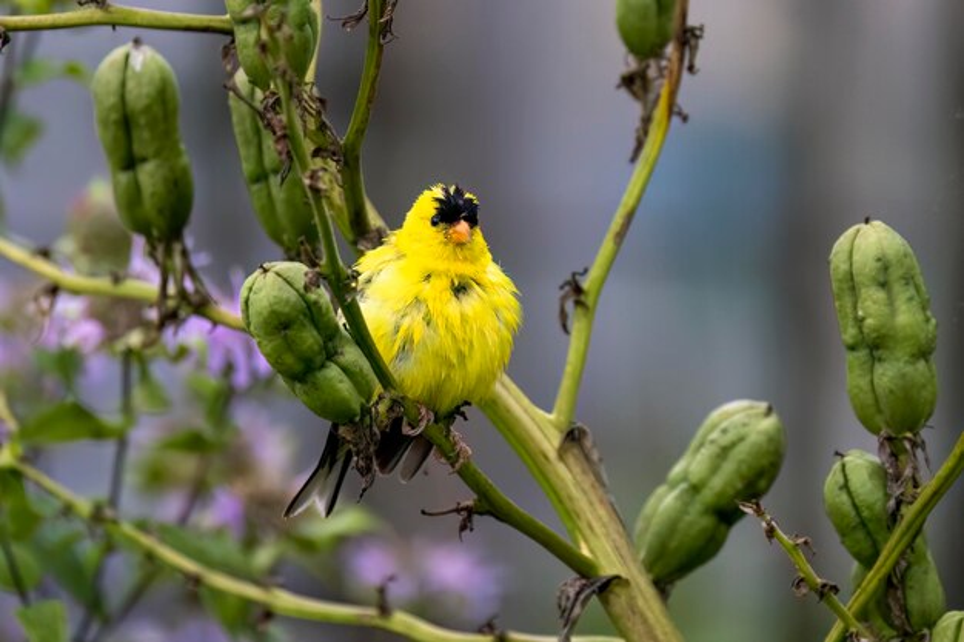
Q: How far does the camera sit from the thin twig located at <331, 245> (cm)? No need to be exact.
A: About 65 cm
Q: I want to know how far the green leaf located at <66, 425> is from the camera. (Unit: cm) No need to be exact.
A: About 93 cm
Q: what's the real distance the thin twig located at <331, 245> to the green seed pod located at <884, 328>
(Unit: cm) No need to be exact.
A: About 19 cm
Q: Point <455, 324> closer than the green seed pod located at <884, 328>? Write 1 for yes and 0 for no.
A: 0
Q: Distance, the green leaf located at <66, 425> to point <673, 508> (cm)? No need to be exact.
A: About 27 cm
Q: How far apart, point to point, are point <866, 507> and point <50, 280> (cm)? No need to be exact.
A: About 34 cm
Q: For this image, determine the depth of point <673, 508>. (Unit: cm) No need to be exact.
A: About 79 cm
